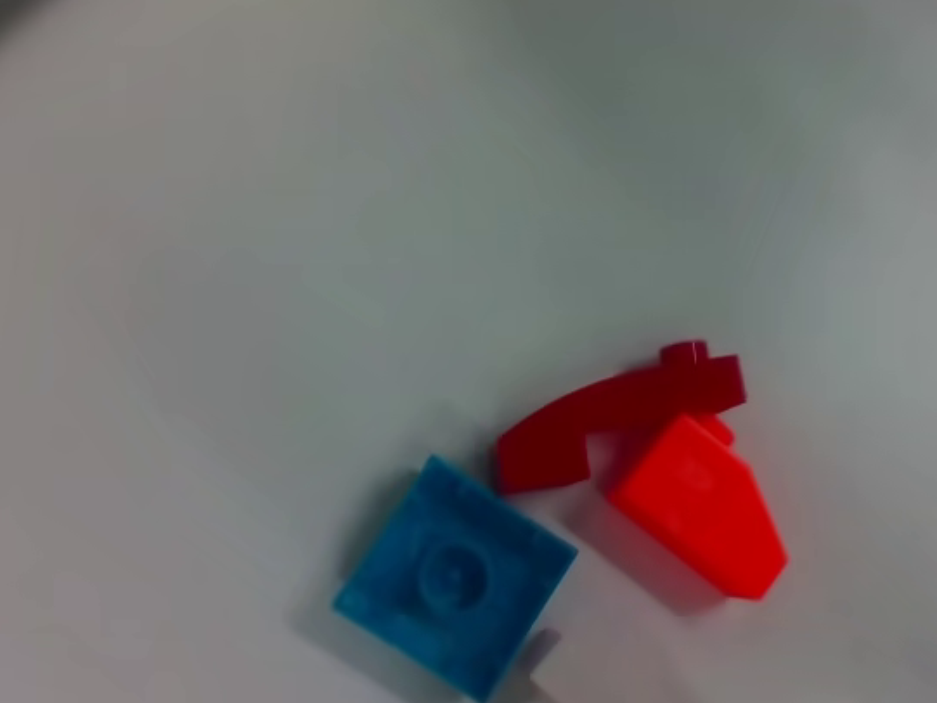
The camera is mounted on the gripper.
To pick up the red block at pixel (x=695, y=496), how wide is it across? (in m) 0.021
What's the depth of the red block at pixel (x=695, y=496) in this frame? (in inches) 7.4
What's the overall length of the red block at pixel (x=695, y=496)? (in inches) 1.2
